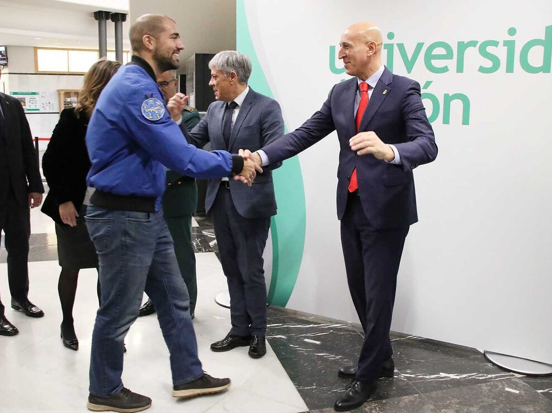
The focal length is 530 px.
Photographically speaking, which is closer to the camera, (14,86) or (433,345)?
(433,345)

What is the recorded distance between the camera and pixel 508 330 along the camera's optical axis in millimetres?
2884

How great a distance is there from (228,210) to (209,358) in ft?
2.67

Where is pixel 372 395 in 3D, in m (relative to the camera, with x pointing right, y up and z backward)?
(0.45, -0.90, -2.48)

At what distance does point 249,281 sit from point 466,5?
6.09 ft

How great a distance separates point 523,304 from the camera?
2825 mm

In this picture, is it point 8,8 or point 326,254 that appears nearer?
point 326,254

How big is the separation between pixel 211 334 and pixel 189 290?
31cm

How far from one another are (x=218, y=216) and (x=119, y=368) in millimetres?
967

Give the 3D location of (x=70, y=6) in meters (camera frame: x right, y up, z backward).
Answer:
(-3.76, 3.66, -9.63)

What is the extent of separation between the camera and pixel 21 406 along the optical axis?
7.68 feet

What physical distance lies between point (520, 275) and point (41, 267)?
3.74m

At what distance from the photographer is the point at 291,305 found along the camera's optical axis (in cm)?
360

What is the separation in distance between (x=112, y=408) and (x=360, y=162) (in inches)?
59.9

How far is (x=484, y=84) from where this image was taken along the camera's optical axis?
2.77m

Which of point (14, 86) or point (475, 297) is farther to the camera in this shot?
point (14, 86)

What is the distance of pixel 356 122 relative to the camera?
2.40 metres

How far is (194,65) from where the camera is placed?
28.5 feet

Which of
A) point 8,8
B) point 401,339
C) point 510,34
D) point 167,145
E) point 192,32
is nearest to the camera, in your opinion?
point 167,145

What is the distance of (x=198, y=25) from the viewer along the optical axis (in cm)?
743

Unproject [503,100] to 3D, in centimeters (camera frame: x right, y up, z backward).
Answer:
(118, 55, -273)

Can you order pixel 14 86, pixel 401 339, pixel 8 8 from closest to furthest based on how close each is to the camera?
pixel 401 339 → pixel 8 8 → pixel 14 86

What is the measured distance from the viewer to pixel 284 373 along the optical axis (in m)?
2.69
